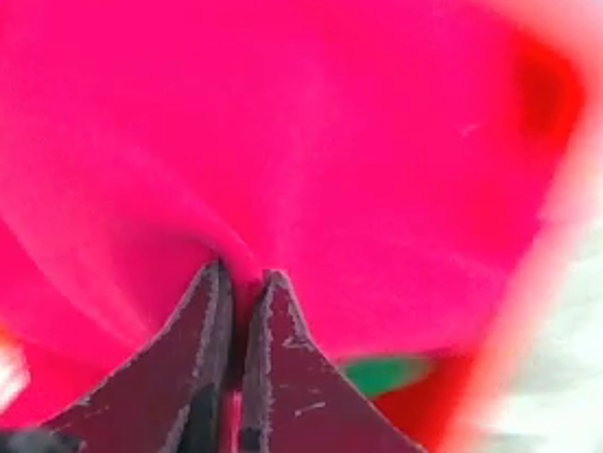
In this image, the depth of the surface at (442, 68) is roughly 324 mm.
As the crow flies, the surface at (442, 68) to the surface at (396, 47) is 22 mm.
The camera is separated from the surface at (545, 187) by 356 mm.
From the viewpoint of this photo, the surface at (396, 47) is 314 mm away.
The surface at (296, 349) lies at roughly 105 mm from the camera.
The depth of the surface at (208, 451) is 75 mm.
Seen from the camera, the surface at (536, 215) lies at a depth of 351 mm.
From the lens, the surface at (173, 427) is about 81 mm away.
